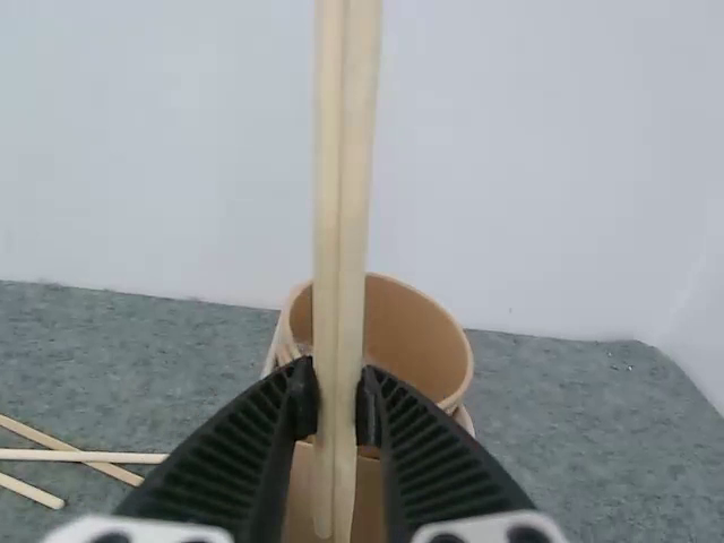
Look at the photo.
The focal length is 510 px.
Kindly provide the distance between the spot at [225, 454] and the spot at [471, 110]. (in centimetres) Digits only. 38.2
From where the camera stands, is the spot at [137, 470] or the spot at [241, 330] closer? spot at [137, 470]
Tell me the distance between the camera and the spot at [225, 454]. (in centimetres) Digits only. 9.1
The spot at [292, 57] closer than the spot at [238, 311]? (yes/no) Yes.
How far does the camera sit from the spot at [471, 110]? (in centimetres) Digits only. 41.8
